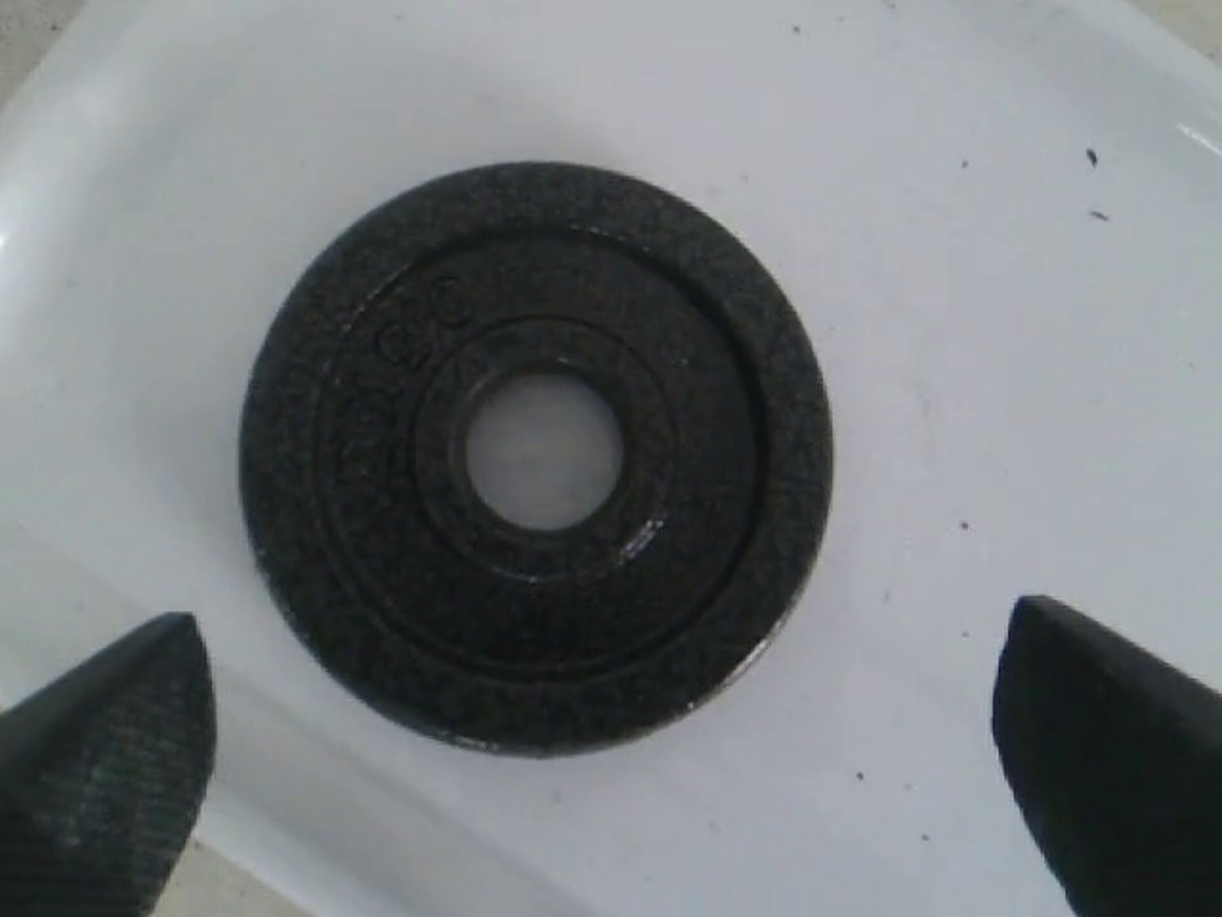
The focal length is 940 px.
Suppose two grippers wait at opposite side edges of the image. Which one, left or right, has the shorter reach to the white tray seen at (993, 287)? Right
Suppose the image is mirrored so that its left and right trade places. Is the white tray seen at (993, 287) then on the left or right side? Left
